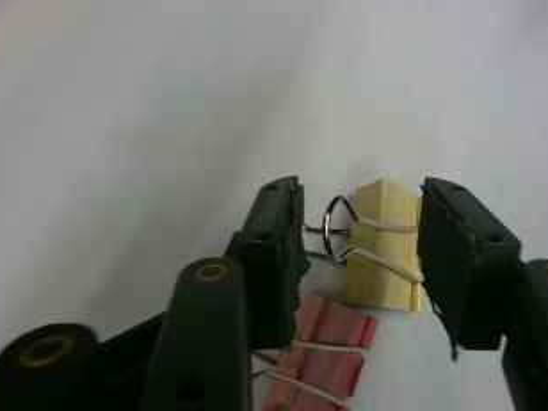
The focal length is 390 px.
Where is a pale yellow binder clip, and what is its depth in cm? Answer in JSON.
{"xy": [385, 276], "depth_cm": 12.8}
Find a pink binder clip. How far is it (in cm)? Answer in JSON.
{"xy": [315, 374], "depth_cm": 12.2}
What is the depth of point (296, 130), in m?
0.154
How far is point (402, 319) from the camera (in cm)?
14.1
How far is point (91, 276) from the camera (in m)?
0.135
